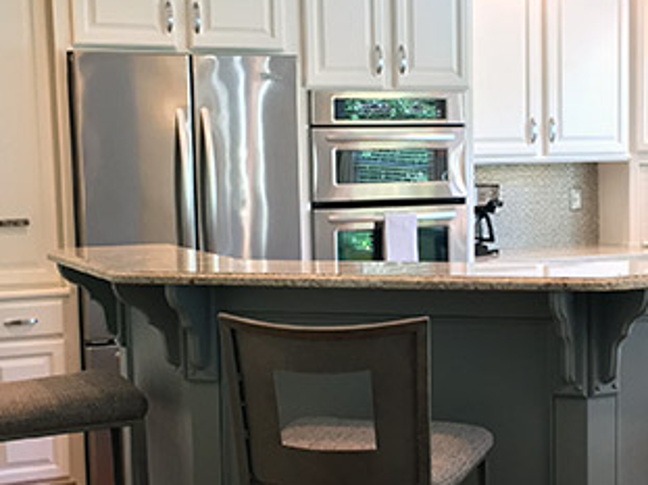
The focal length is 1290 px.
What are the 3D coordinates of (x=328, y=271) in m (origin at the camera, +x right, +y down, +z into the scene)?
(0.01, 0.07, 2.99)

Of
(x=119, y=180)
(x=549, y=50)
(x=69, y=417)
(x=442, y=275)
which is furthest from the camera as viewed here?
(x=549, y=50)

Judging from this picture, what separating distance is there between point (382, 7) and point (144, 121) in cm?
112

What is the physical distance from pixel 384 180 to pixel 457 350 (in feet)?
7.73

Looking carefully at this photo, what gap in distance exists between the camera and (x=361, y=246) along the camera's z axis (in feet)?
17.3

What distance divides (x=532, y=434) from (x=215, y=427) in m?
0.81

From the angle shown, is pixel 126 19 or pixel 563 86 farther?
pixel 563 86

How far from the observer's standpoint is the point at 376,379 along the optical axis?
2.48 m

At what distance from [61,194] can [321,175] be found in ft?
3.30

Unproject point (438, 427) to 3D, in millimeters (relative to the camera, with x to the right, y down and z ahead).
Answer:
(255, 414, 2850)

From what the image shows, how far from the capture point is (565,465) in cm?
291

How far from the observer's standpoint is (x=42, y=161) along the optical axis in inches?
194

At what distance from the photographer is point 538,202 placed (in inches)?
248

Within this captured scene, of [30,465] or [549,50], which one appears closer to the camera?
[30,465]

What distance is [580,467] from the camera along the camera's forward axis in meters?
2.89

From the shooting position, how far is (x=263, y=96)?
16.7 ft

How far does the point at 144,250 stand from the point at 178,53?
5.10ft

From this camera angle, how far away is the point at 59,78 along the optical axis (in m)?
4.89

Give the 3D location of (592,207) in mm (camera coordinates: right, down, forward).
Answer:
(1347, -179, 6391)

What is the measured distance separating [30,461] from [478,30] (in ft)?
8.71

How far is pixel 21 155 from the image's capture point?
4.91 meters

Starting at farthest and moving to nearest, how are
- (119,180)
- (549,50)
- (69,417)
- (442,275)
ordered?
1. (549,50)
2. (119,180)
3. (69,417)
4. (442,275)

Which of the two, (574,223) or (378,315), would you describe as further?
(574,223)
